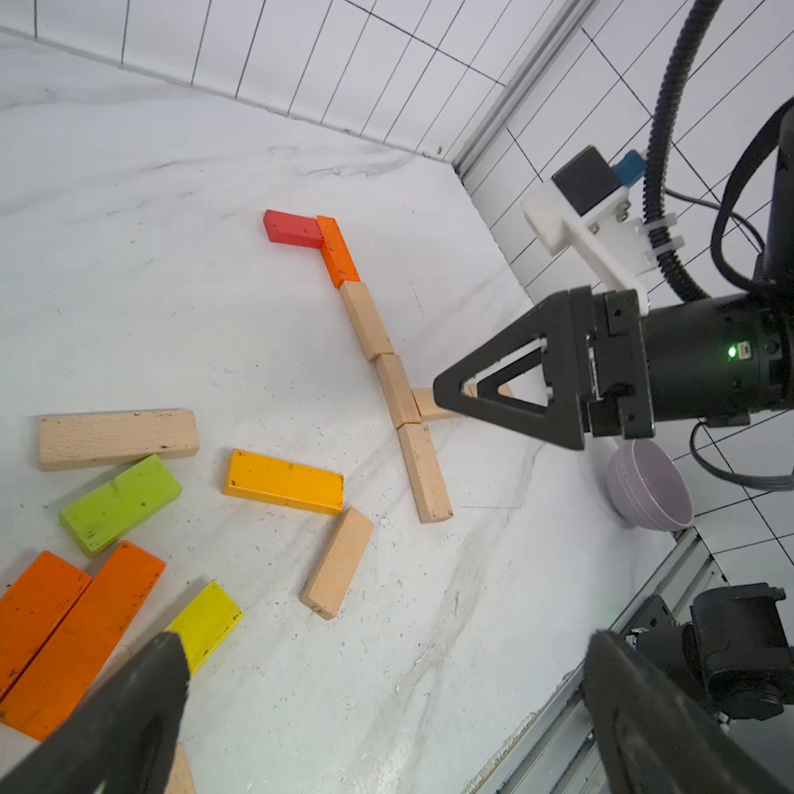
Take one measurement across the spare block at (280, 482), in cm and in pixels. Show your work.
True size ≈ 9.0 cm
Edges: (228, 471), (343, 496)
Apparent size = √((343 - 228)² + (496 - 471)²) = 118 px
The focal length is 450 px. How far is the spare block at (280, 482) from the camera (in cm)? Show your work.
Distance from the camera = focal length × true size / apparent size = 450 × 9.0 / 118 = 34.3 cm
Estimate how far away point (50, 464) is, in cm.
26.2
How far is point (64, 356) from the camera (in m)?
0.301
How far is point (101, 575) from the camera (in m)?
0.246
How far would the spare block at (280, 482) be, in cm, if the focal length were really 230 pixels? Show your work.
Distance from the camera = focal length × true size / apparent size = 230 × 9.0 / 118 = 17.5 cm
